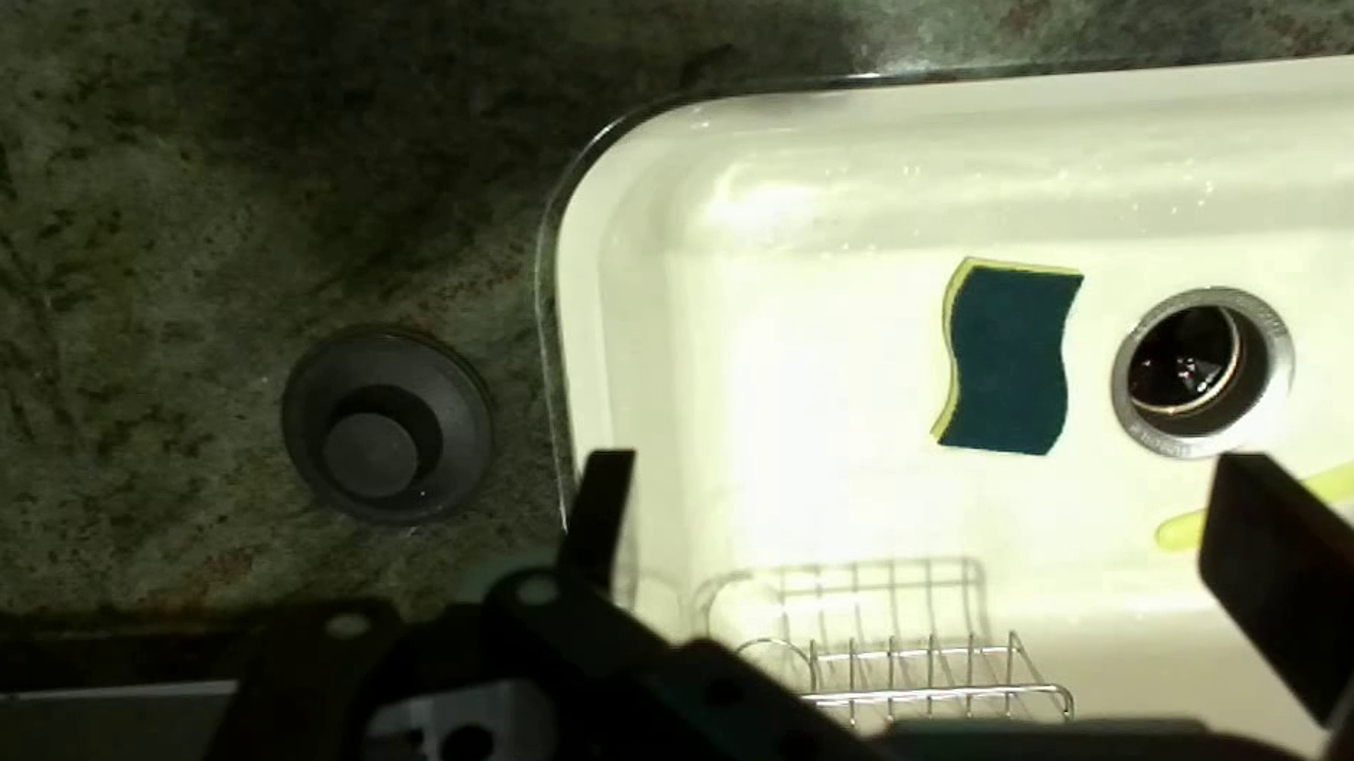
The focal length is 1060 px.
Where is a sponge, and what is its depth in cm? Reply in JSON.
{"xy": [1009, 361], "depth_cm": 64.8}
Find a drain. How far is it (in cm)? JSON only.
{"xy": [1205, 373], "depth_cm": 66.7}
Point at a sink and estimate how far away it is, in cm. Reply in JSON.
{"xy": [805, 361], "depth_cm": 64.5}
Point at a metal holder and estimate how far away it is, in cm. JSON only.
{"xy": [925, 691], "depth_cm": 68.4}
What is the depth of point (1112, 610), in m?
0.71
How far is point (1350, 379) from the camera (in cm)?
64.9
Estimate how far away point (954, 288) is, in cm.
63.0
